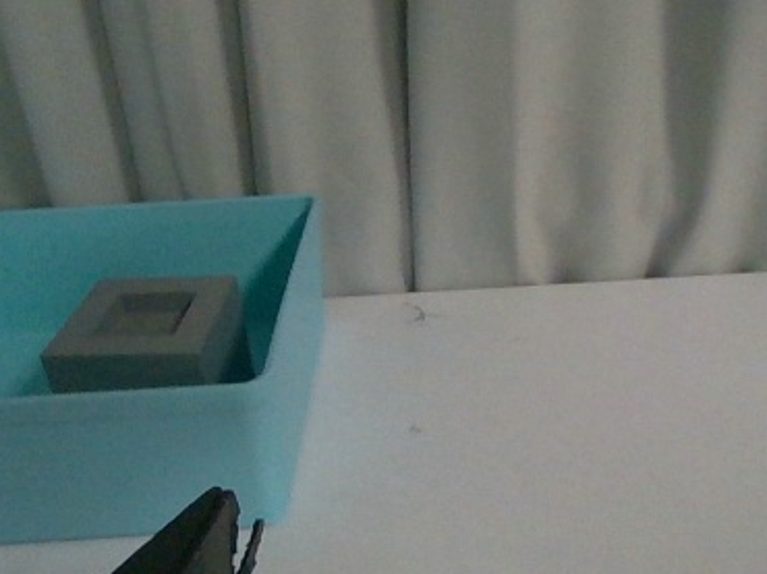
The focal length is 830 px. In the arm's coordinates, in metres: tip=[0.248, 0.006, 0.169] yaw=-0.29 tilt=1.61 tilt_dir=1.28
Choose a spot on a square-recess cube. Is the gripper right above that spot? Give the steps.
Square-recess cube: pixel (144, 332)
Where the gripper would land: below the picture
Offset right in the picture ≈ -0.208 m
Offset up in the picture ≈ 0.342 m
Picture right, in the arm's axes = (cos(yaw), sin(yaw)) = (cos(-0.29), sin(-0.29)) = (0.958, -0.286)
Picture up, in the arm's axes = (-sin(yaw), cos(yaw)) = (0.286, 0.958)
Move = offset right · picture right + offset up · picture up = -0.208 · (0.958, -0.286) + 0.342 · (0.286, 0.958) = (-0.101, 0.387) m
Goal = tip + move = (0.248, 0.006) + (-0.101, 0.387) = (0.147, 0.393) m
Length of the move = √((-0.101)² + 0.387²) = 0.400 m
Lined up (within 0.02 m)? 0.400 ≥ 0.02, so no
